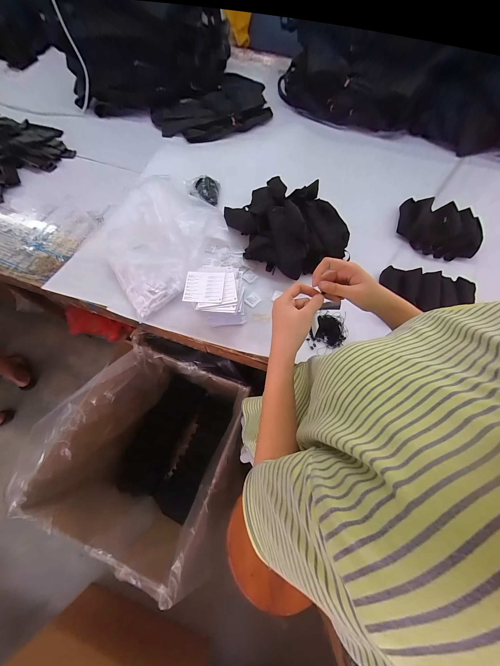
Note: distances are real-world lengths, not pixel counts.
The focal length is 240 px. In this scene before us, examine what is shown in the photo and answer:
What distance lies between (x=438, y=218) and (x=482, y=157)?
1.720ft

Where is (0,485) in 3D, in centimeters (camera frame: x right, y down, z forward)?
(-125.5, 76.6, 118.4)

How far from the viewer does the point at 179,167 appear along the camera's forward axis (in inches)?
42.37

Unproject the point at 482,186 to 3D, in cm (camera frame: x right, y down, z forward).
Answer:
(99.6, -62.8, 101.0)

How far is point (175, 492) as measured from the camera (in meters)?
1.157

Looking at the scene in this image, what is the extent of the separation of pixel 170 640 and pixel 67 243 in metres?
1.460

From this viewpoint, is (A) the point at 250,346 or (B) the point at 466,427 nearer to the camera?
(B) the point at 466,427

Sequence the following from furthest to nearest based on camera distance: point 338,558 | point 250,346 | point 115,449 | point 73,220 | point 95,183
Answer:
point 115,449, point 95,183, point 73,220, point 250,346, point 338,558

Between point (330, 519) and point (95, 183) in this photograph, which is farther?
point (95, 183)

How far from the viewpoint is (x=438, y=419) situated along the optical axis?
13.4 cm

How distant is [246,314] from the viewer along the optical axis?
0.717 meters

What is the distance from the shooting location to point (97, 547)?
0.641 m

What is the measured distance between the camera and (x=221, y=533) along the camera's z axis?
1.125m

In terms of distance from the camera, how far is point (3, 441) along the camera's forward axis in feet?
4.124

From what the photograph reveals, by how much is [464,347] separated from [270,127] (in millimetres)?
1309

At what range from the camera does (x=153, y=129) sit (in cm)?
103.9

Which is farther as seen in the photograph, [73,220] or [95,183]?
[95,183]

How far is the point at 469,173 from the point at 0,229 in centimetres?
183.5

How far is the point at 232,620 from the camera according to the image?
3.084 ft

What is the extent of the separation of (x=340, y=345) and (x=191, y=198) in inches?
24.71

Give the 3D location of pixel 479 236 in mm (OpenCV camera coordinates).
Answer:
(790, -333, 812)

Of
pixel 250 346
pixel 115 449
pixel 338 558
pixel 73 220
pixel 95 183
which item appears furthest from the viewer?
pixel 115 449

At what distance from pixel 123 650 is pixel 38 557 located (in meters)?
0.763
